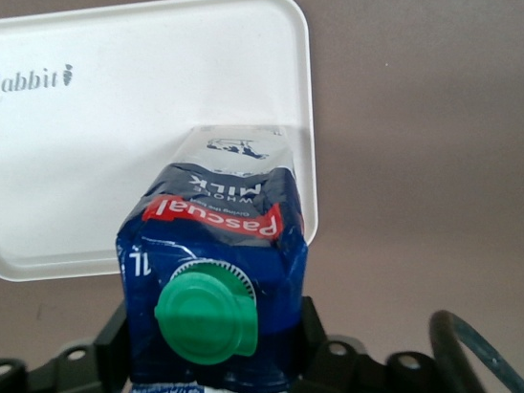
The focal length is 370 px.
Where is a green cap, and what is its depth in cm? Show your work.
Position in the image: (206, 314)
Opposite edges: (194, 265), (218, 363)
Size in the image = sqrt((218 - 194)**2 + (363 - 265)**2) = 101 px
Real size ~ 3.3 cm
Distance = focal length * real size / size in the image = 370 * 3.3 / 101 = 12.1 cm
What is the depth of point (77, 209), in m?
0.325
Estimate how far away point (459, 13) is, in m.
0.284
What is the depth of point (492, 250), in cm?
33.3
